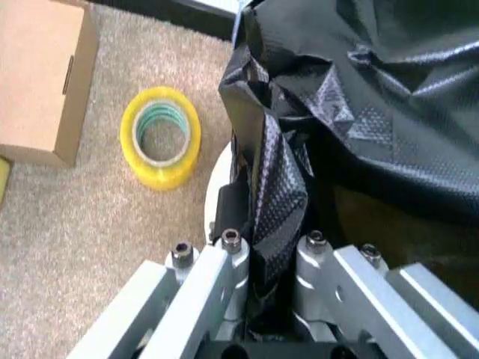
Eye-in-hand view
**Any idea how wide the tape roll at (x=157, y=104) is? Roughly is fine.**
12 centimeters.

**What's the range from the camera to the cardboard box at (x=49, y=39)? Roughly is fine.**
35 centimeters.

**dist the cardboard box at (x=49, y=39) to the tape roll at (x=157, y=104)? Roughly is fine.**
17 centimeters.

